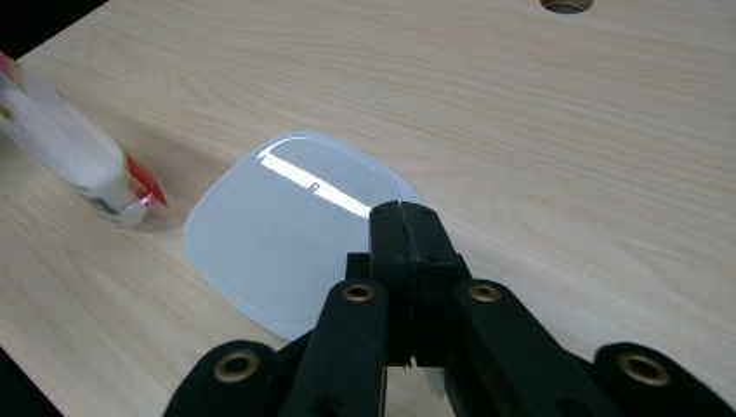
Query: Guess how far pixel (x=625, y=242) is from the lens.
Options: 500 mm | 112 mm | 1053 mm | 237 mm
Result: 237 mm
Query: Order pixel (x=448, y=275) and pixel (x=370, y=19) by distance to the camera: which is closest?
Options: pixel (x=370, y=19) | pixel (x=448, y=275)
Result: pixel (x=448, y=275)
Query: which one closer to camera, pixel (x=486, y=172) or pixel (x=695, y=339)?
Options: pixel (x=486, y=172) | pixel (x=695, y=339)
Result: pixel (x=695, y=339)
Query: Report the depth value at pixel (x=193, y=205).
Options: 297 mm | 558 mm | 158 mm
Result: 297 mm
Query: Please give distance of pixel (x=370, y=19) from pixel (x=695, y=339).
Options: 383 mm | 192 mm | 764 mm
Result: 383 mm
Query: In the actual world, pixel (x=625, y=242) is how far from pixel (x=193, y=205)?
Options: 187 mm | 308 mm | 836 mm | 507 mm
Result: 308 mm
